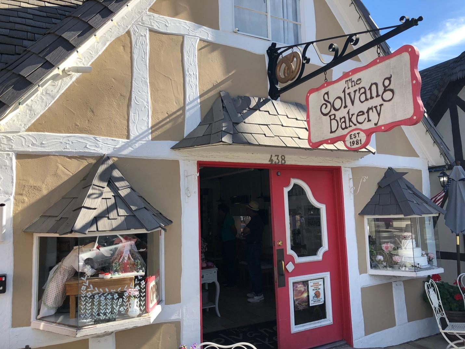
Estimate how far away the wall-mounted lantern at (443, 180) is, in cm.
609.8
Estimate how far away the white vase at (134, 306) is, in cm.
347.3
